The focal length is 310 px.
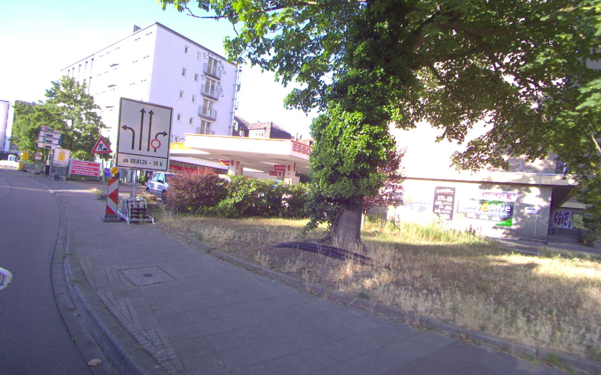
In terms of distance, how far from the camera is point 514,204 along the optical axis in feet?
67.2

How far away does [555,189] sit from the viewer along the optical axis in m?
21.5

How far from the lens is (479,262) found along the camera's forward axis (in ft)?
24.6

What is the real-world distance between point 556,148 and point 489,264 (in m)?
2.74

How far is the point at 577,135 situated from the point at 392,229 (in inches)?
273

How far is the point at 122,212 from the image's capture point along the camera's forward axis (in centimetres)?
1140

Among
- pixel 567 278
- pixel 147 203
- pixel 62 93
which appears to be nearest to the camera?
pixel 567 278

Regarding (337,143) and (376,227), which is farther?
(376,227)

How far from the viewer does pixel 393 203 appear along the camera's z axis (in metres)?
12.5

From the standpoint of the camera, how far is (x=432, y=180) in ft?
78.4

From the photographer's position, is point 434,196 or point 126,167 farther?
point 434,196

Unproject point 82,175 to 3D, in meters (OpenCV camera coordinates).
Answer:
(-22.48, -2.03, 31.67)

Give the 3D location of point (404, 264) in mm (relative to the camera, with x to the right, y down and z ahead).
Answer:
(1933, 1239, 5814)

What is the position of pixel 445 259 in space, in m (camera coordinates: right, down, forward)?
(3.26, 1.40, 6.99)

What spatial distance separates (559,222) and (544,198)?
82.6ft

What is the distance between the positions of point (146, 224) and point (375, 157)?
22.6 ft

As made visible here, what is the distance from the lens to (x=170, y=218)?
949 centimetres

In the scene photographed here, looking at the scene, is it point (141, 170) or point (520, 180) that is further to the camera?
point (520, 180)

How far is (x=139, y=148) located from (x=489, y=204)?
2179 centimetres

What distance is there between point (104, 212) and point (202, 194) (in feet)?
11.5

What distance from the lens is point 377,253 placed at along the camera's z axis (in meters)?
5.89

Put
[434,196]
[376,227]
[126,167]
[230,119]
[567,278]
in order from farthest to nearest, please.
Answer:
[230,119]
[434,196]
[376,227]
[126,167]
[567,278]

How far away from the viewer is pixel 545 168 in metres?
19.7
